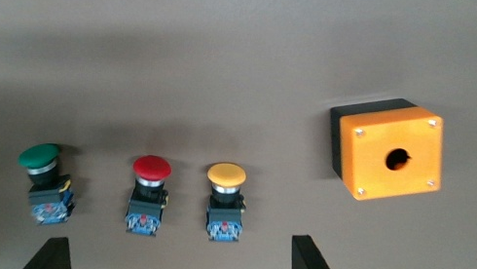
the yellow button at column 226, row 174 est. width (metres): 0.038
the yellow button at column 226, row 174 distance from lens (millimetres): 378
